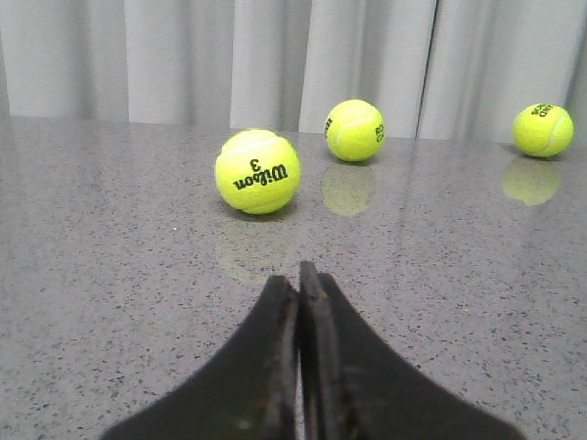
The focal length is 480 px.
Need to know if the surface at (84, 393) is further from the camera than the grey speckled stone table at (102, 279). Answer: no
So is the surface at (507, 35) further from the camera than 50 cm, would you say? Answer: yes
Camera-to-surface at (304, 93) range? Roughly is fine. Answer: roughly 63 cm
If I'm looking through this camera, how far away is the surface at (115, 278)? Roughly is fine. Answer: roughly 30 cm
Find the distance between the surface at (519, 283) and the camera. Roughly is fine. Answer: roughly 32 cm
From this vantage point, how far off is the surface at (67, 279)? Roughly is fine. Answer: roughly 30 cm
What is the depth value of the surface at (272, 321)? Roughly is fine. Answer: roughly 10 cm
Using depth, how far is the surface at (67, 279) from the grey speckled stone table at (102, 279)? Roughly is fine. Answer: roughly 2 cm
